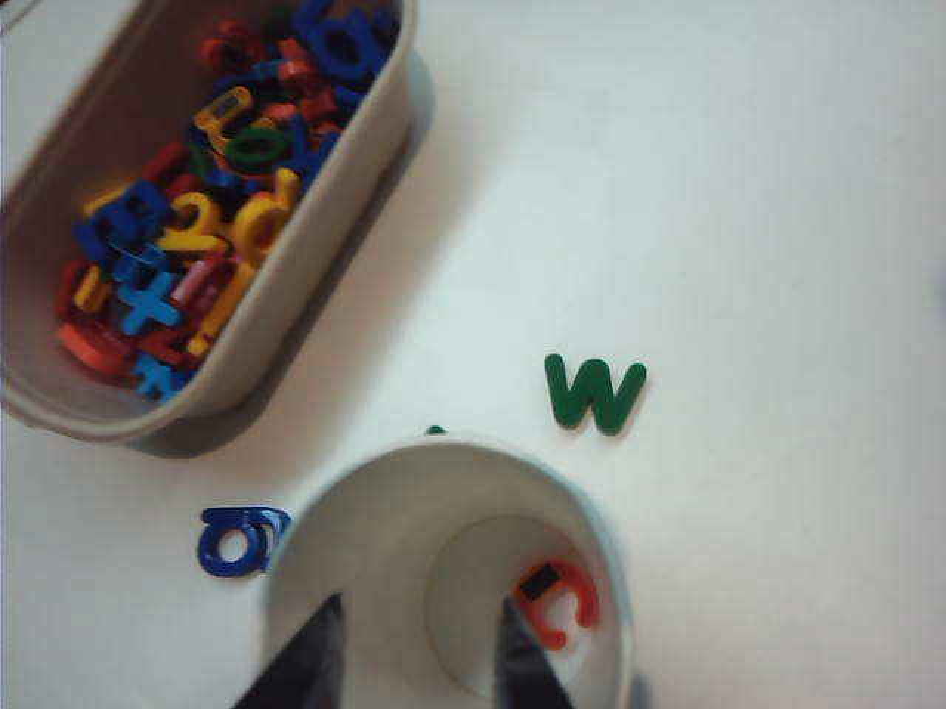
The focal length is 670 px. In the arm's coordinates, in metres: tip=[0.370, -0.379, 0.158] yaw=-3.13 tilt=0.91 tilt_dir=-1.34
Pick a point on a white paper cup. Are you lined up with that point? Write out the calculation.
White paper cup: pixel (429, 532)
Spot straight below the gripper: (555, 622)
Offset right in the picture ≈ -0.032 m
Offset up in the picture ≈ 0.023 m
Picture right, in the arm's axes = (cos(yaw), sin(yaw)) = (cos(-3.13), sin(-3.13)) = (-1.000, -0.012)
Picture up, in the arm's axes = (-sin(yaw), cos(yaw)) = (0.012, -1.000)
Move = offset right * picture right + offset up * picture up = -0.032 * (-1.000, -0.012) + 0.023 * (0.012, -1.000) = (0.032, -0.023) m
Goal = tip + move = (0.370, -0.379) + (0.032, -0.023) = (0.402, -0.402) m
Distance to move = sqrt(0.032^2 + (-0.023)^2) = 0.039 m
Lined up (within 0.02 m)? 0.039 >= 0.02, so no
